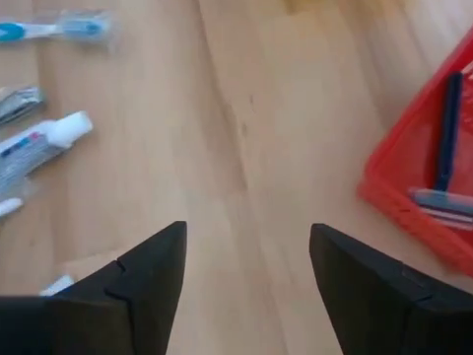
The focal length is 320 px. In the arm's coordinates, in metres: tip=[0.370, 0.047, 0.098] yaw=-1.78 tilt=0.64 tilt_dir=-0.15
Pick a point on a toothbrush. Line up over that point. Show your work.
Toothbrush: pixel (3, 208)
Spot straight below the gripper: (248, 253)
Error right in the picture ≈ -0.167 m
Error up in the picture ≈ 0.029 m
Picture right, in the arm's axes = (cos(yaw), sin(yaw)) = (cos(-1.78), sin(-1.78)) = (-0.208, -0.978)
Picture up, in the arm's axes = (-sin(yaw), cos(yaw)) = (0.978, -0.208)
Move = error right × picture right + error up × picture up = -0.167 × (-0.208, -0.978) + 0.029 × (0.978, -0.208) = (0.063, 0.157) m
Goal = tip + move = (0.370, 0.047) + (0.063, 0.157) = (0.433, 0.204) m
Distance to move = √(0.063² + 0.157²) = 0.169 m
Lined up already (within 0.02 m)? 0.169 ≥ 0.02, so no
